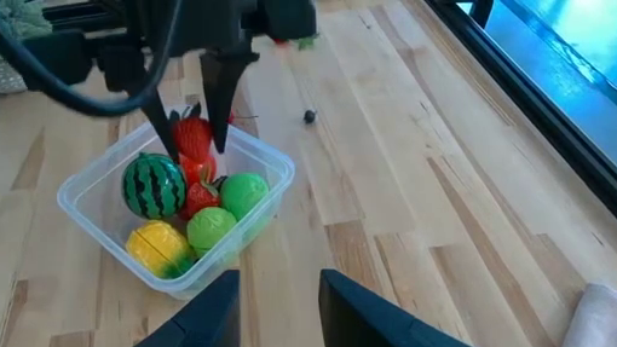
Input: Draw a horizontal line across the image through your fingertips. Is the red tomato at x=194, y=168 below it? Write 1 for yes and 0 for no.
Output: 0.
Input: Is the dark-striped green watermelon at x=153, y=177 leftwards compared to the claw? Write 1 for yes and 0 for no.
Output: 1
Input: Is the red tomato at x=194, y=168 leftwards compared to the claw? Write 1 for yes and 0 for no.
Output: 1
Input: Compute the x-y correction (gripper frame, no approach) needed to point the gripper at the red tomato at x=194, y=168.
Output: It's 63mm to the left and 33mm down.
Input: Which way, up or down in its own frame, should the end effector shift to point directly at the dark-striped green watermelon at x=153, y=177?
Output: Go down.
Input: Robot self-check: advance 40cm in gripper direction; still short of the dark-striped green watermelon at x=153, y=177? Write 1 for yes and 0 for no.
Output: 0
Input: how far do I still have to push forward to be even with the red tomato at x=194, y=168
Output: Around 271mm to go.
